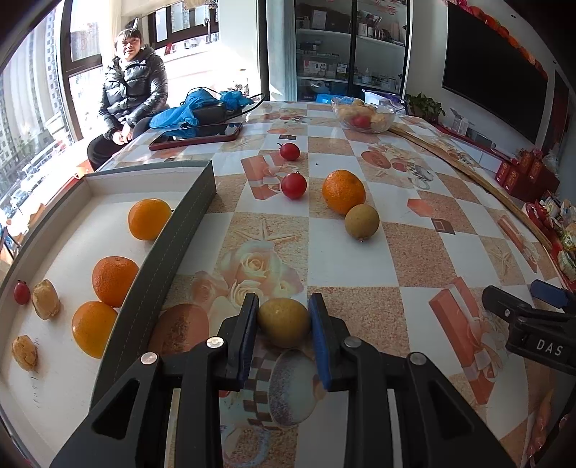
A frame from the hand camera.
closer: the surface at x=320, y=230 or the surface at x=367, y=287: the surface at x=367, y=287
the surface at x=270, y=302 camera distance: 107 millimetres
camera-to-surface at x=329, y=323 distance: 91 millimetres
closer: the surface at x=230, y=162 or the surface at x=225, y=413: the surface at x=225, y=413
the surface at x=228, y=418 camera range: 82 millimetres
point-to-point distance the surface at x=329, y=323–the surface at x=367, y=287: 56 millimetres
